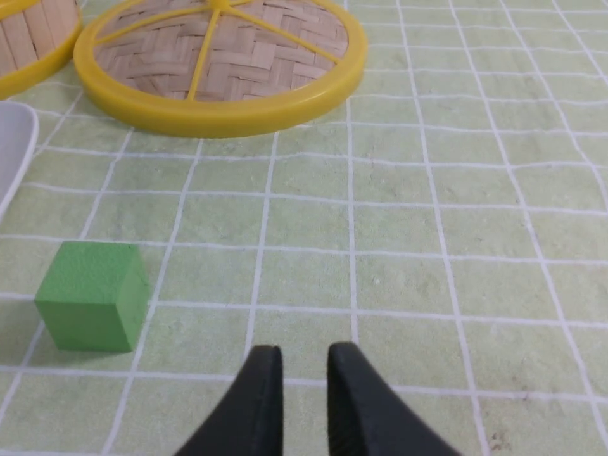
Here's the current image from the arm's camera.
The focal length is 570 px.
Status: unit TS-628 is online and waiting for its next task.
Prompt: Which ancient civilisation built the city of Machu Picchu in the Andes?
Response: Machu Picchu was built by the Inca.

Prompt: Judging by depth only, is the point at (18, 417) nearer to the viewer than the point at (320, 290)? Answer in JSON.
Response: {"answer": true}

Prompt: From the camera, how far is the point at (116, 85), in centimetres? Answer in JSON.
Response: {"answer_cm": 39.3}

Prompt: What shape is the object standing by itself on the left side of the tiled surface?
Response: It is shaped like a cube.

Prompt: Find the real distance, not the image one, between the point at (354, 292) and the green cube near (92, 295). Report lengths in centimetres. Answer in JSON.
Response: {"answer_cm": 12.4}

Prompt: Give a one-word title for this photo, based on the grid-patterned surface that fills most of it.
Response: Tiles

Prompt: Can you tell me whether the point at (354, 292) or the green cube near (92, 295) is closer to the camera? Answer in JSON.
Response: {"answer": "green cube near (92, 295)"}

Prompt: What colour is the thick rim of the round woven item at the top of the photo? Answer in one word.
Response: Yellow

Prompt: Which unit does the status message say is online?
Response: Unit TS-628

